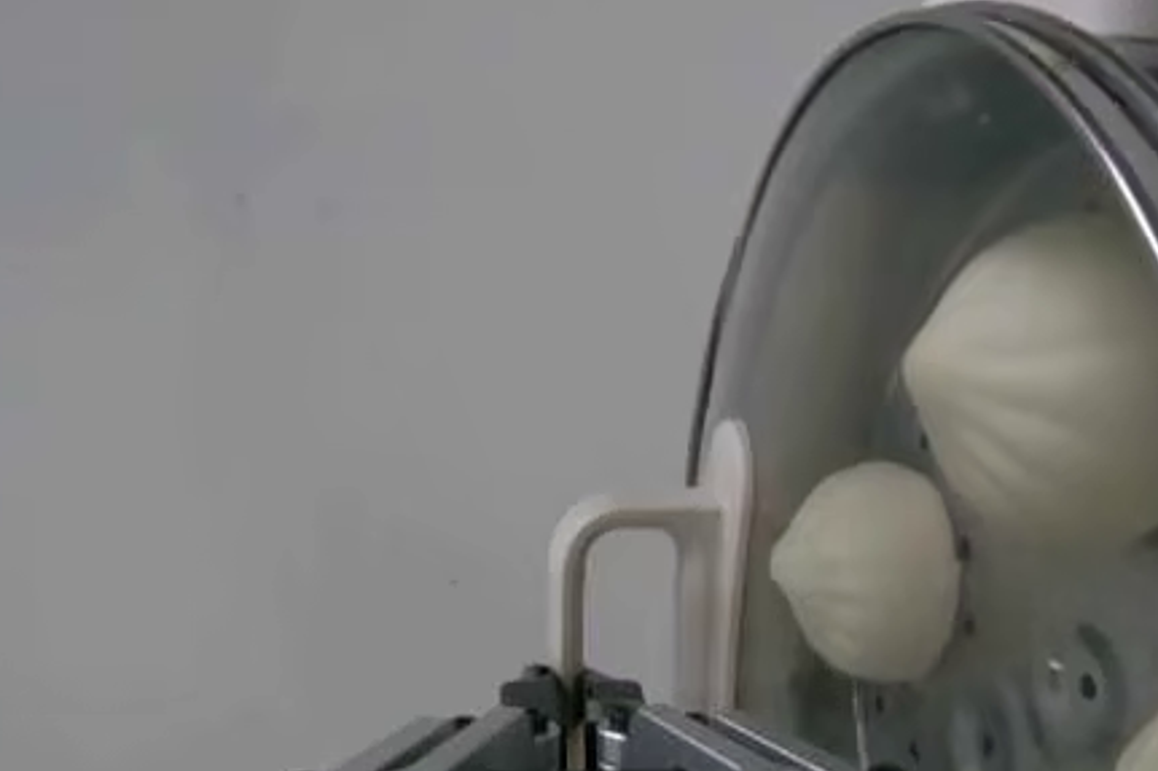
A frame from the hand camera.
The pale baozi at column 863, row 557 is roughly 0.06 m across.
